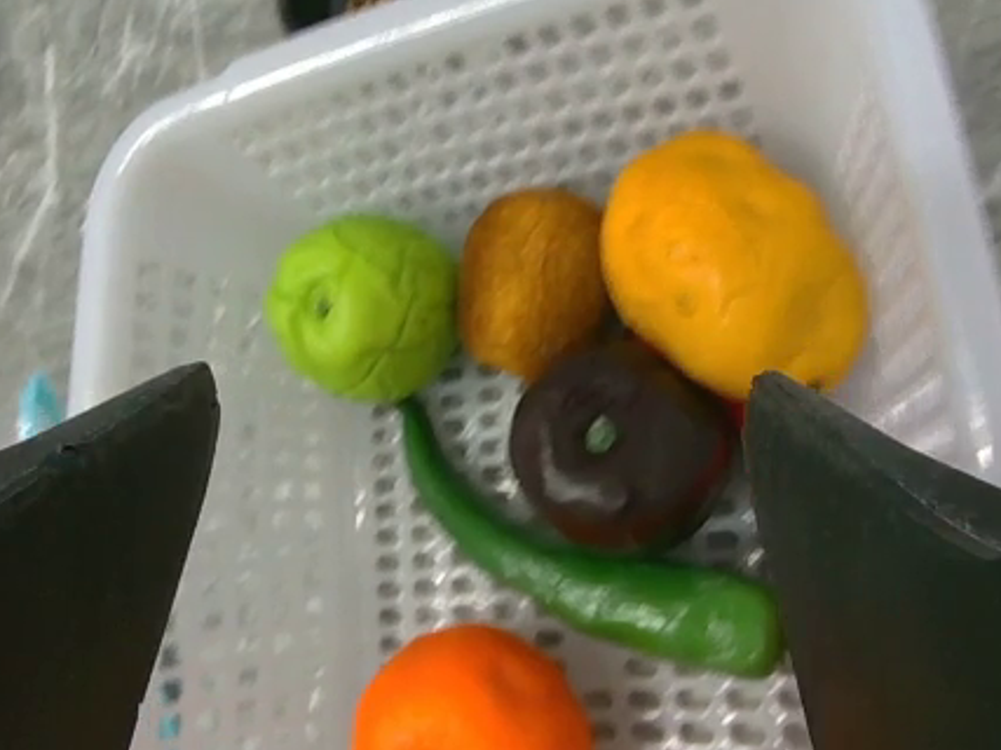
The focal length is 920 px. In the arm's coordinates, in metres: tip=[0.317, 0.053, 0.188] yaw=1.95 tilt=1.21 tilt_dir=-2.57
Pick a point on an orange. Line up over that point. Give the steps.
Orange: at (470, 732)
Going straight down, the gripper lands at: (690, 456)
Offset right in the image ≈ -0.066 m
Offset up in the image ≈ -0.074 m
Image right, in the arm's axes = (cos(yaw), sin(yaw)) = (cos(1.95), sin(1.95)) = (-0.370, 0.929)
Image up, in the arm's axes = (-sin(yaw), cos(yaw)) = (-0.929, -0.370)
Move = offset right · image right + offset up · image up = -0.066 · (-0.370, 0.929) + (-0.074) · (-0.929, -0.370) = (0.093, -0.034) m
Target = tip + move = (0.317, 0.053) + (0.093, -0.034) = (0.410, 0.019) m
Distance to move = √(0.093² + (-0.034)²) = 0.099 m
Lined up to begin with (within 0.02 m)? 0.099 ≥ 0.02, so no
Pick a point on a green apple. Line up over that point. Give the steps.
Green apple: at (359, 305)
Going straight down, the gripper lands at: (690, 456)
Offset right in the image ≈ -0.103 m
Offset up in the image ≈ 0.051 m
Image right, in the arm's axes = (cos(yaw), sin(yaw)) = (cos(1.95), sin(1.95)) = (-0.370, 0.929)
Image up, in the arm's axes = (-sin(yaw), cos(yaw)) = (-0.929, -0.370)
Move = offset right · image right + offset up · image up = -0.103 · (-0.370, 0.929) + 0.051 · (-0.929, -0.370) = (-0.009, -0.115) m
Target = tip + move = (0.317, 0.053) + (-0.009, -0.115) = (0.308, -0.062) m
Distance to move = √((-0.009)² + (-0.115)²) = 0.115 m
Lined up to begin with (within 0.02 m)? 0.115 ≥ 0.02, so no
